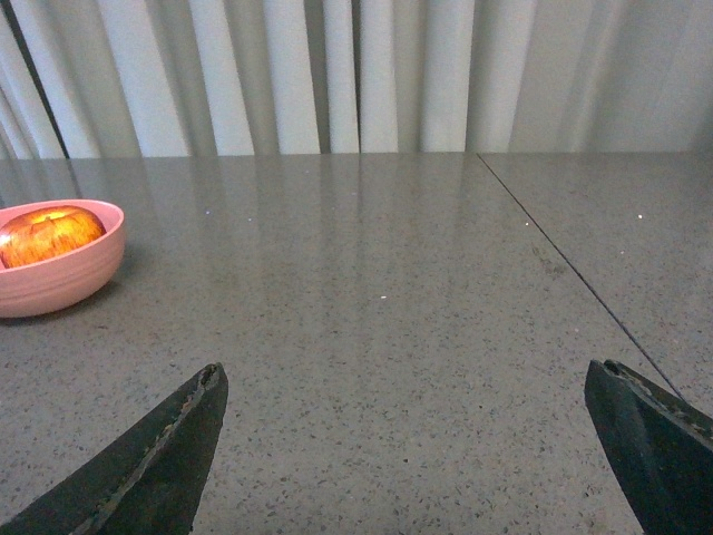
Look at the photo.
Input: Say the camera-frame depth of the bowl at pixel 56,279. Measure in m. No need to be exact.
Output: Around 0.31m.
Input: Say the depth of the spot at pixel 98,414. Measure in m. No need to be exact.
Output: Around 0.26m.
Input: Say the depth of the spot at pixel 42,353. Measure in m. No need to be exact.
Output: Around 0.30m.
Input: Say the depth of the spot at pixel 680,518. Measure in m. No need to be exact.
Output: Around 0.08m.
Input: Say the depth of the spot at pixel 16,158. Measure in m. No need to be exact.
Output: Around 0.73m.
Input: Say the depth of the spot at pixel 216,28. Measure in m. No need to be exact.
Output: Around 0.63m.
